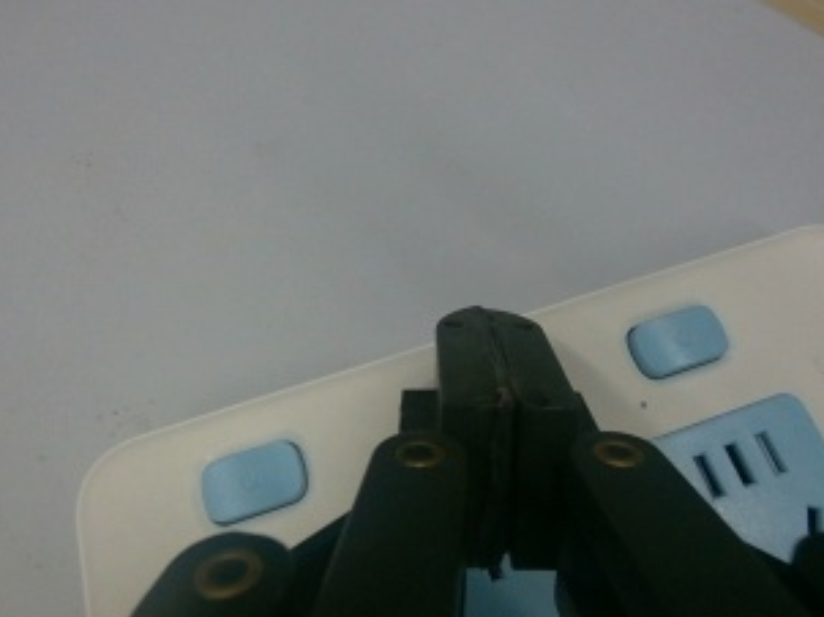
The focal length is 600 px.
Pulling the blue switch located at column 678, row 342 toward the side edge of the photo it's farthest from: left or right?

left

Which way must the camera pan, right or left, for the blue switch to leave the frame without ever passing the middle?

left

